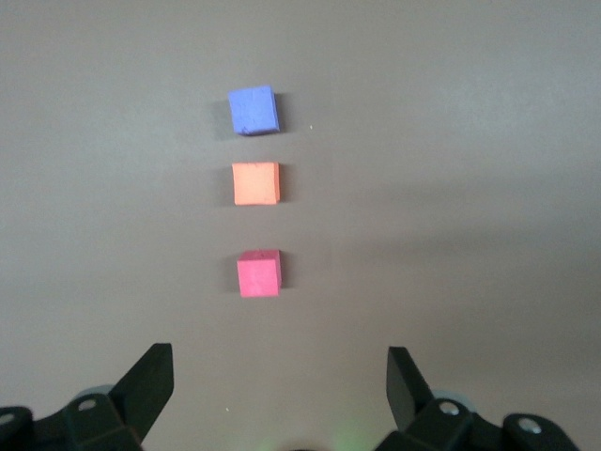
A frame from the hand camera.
tool tip to the pinkish-red cube @ [259, 274] along axis (centimetres): 39.7
fingertip advance needed to reach the purple-blue cube @ [251, 103] (centimetres): 37.0
move to the orange block in tool frame (centimetres; use signs: + is right and down and forward): -6.0, -10.3, 37.7
